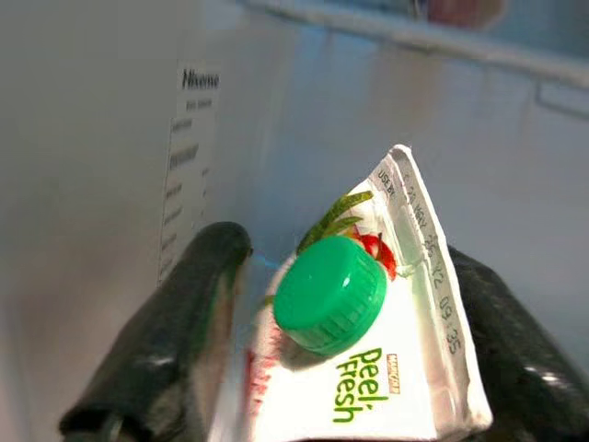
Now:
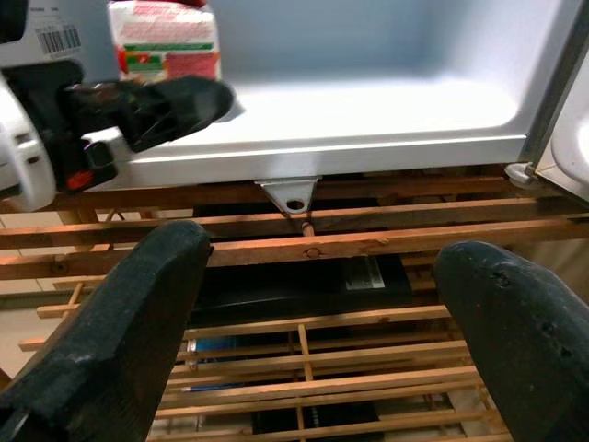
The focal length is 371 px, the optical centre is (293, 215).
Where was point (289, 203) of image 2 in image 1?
out of view
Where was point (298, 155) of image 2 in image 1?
out of view
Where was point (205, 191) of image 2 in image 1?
out of view
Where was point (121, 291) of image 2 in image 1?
on the gripper
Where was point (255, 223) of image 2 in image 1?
out of view
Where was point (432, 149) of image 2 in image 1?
out of view
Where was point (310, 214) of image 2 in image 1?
out of view
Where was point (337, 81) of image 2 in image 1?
out of view
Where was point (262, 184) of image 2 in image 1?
out of view
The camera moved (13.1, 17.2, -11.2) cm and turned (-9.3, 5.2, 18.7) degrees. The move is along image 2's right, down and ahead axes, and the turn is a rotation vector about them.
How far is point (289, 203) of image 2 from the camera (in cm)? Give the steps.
In image 1: out of view, so can't triangulate
Depth ≈ 26.0 cm
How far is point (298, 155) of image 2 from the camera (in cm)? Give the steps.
In image 1: out of view, so can't triangulate
Depth ≈ 26.1 cm
